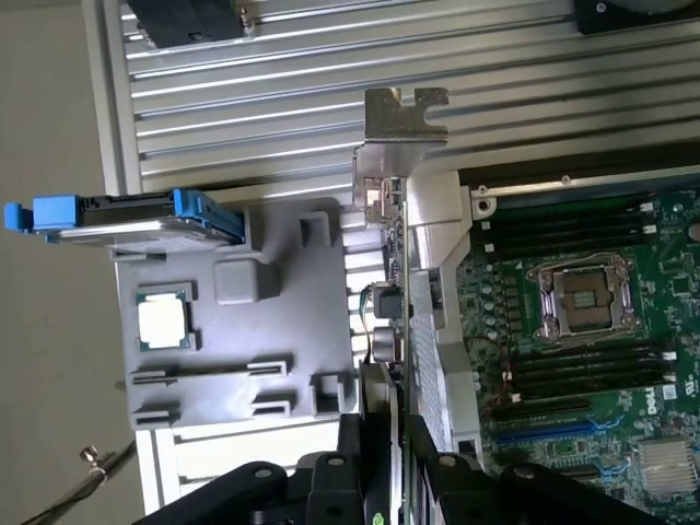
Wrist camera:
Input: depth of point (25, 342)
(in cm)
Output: 129.7 centimetres, roughly.
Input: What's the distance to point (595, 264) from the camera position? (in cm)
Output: Somewhere near 39.7 centimetres.
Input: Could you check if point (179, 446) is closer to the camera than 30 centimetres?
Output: no
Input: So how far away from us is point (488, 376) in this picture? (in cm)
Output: 39.7 centimetres from the camera.
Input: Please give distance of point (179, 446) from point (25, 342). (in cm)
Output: About 120.1 centimetres, straight-line.
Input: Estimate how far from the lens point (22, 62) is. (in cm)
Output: Point (22, 62) sits about 131.2 centimetres away.
